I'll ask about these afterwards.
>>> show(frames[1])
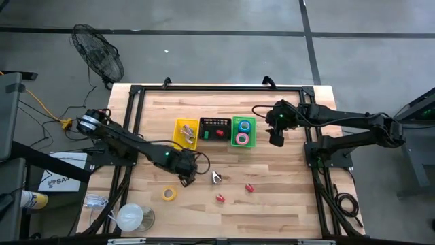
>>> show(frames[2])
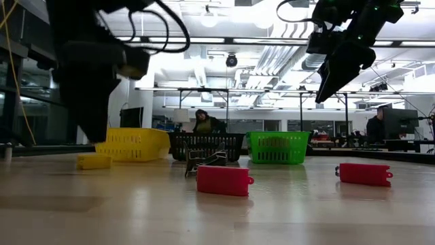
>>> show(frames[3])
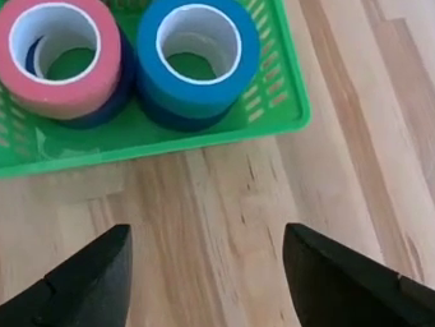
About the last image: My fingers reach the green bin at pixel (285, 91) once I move 4 cm right, 2 cm up and 11 cm forward.
